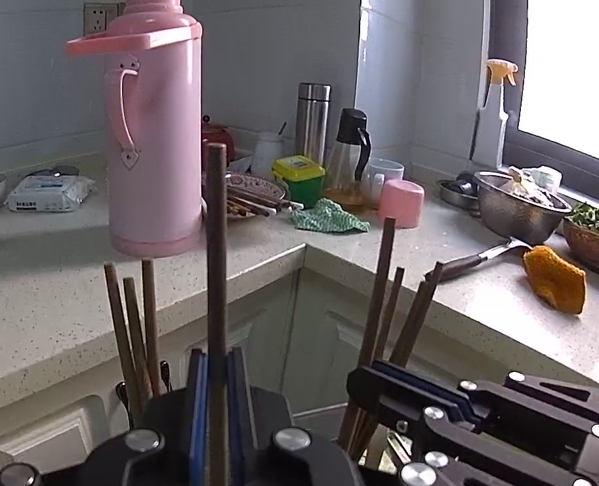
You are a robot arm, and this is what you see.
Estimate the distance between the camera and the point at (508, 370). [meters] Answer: Around 0.462 m.
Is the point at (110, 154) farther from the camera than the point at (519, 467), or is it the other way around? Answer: The point at (110, 154).
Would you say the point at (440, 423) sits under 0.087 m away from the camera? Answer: No.
